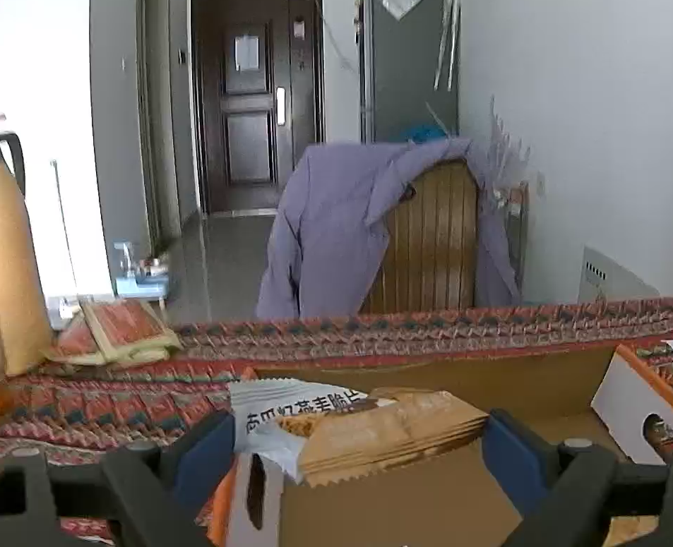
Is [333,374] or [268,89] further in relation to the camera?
[268,89]

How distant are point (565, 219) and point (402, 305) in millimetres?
812

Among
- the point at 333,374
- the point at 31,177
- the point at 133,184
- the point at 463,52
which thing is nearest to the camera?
the point at 333,374

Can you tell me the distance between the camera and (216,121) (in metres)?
4.534

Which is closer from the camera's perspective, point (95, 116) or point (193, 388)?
point (193, 388)

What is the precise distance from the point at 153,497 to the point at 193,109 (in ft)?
15.823

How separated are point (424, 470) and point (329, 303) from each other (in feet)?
2.798

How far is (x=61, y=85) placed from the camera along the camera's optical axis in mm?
2341

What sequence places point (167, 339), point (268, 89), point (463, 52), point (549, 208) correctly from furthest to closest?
point (268, 89) > point (463, 52) > point (549, 208) > point (167, 339)

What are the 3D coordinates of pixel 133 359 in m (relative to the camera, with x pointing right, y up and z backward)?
(-0.230, -0.095, -0.560)

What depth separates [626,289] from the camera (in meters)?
1.303

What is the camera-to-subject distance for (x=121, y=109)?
284.7cm

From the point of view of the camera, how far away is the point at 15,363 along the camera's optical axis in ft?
1.747

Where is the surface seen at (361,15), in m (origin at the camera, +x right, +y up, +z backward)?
(0.134, 1.504, -2.824)

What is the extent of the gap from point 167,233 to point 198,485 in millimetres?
3991

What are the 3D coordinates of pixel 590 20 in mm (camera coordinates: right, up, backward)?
(772, 789, -1359)

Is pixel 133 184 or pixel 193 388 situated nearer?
pixel 193 388

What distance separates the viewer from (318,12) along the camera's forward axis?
4297 mm

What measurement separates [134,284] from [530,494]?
2.869 metres

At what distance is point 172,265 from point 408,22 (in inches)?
83.91

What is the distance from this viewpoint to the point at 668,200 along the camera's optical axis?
109.8 centimetres

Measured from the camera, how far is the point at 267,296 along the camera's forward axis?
1.296m

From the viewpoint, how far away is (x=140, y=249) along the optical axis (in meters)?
3.217
